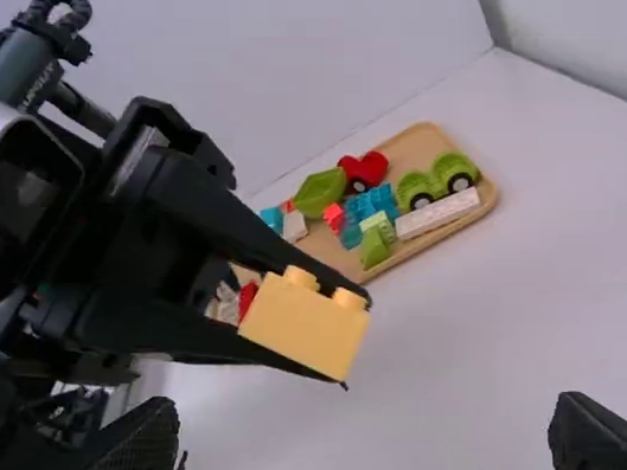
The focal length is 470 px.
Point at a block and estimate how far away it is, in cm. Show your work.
Pixel: (446, 210)
Edge pixels: (396, 231), (479, 197)
Span in pixels = √((479 − 396)² + (231 − 197)²) = 90 px
Physical span ≈ 9.8 cm
Distance from the camera = focal length × physical span / span in pixels = 470 × 9.8 / 90 = 51.2 cm
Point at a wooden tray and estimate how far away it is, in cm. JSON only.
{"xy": [414, 149], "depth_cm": 66.2}
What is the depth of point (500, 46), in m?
0.806
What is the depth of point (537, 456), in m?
0.299
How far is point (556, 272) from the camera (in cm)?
39.6
